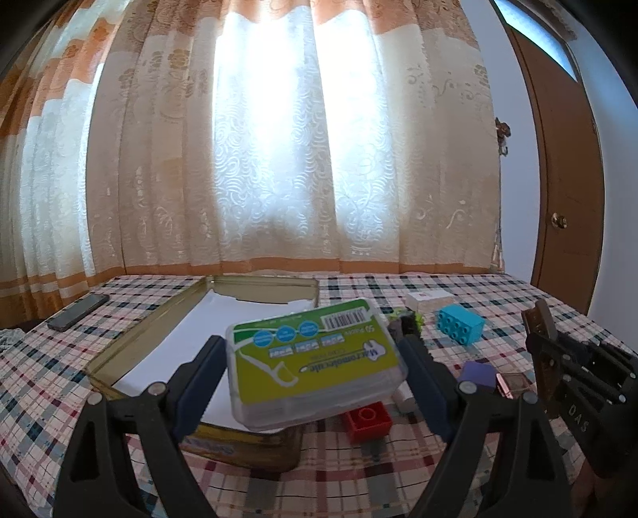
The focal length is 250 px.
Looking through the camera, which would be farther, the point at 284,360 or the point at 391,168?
the point at 391,168

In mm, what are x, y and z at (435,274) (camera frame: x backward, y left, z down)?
(-583, -325, 5)

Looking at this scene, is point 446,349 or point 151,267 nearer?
point 446,349

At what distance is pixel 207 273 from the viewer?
22.28 inches

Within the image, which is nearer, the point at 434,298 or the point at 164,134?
the point at 434,298

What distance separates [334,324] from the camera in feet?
0.376

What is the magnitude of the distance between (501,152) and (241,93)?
0.778 m

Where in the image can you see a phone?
(78,312)

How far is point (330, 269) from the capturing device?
58.2 cm

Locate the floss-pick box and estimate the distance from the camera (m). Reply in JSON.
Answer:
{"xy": [315, 358], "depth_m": 0.102}

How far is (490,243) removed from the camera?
561 mm

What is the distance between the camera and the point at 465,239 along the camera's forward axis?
21.81 inches

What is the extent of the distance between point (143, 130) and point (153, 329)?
51.9cm

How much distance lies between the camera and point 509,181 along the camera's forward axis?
1.824ft

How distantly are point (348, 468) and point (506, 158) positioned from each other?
889 millimetres

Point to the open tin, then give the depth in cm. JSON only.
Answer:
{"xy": [256, 447], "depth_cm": 11.9}

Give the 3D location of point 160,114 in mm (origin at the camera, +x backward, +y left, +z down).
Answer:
(-421, 374, -392)

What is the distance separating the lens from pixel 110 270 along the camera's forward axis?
536 mm

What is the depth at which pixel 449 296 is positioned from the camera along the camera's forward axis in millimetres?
371

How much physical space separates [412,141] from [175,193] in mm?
579
